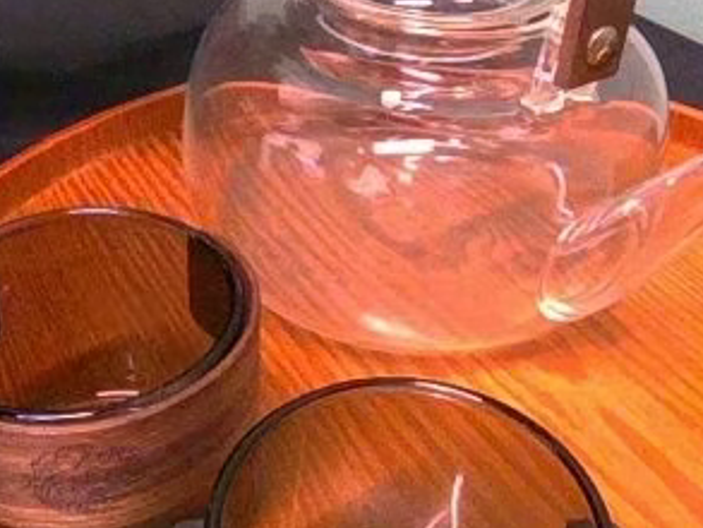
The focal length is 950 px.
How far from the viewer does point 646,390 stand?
0.264 metres

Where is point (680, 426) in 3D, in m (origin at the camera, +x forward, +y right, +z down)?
(0.253, 0.089, 0.044)

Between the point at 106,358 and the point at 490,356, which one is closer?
the point at 106,358

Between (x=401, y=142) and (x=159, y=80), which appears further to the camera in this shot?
(x=159, y=80)

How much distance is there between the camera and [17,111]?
380mm

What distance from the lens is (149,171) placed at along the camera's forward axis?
34.0 cm

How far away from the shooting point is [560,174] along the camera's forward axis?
9.27 inches

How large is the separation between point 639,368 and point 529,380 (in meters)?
0.034

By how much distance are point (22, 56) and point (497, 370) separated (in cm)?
27.1

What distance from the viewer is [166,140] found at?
356 mm

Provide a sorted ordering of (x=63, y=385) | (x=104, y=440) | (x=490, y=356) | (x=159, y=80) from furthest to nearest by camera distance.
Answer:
(x=159, y=80) > (x=490, y=356) > (x=63, y=385) > (x=104, y=440)

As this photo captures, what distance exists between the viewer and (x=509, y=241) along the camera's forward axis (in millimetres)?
238

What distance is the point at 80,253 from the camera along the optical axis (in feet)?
0.731

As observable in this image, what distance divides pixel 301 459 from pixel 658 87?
15.2 centimetres

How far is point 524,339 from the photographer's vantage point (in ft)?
0.854

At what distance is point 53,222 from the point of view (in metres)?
0.216

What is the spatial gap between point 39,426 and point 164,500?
31 millimetres

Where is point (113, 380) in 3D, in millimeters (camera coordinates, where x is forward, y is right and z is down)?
(245, -61, 30)

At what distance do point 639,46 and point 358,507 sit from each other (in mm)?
158

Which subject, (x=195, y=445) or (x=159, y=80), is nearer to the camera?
(x=195, y=445)

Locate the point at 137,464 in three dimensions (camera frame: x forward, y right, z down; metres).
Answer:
(0.173, -0.039, 0.037)

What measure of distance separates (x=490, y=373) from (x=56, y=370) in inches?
4.60

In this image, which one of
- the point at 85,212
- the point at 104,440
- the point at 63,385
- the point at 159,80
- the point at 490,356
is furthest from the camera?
the point at 159,80
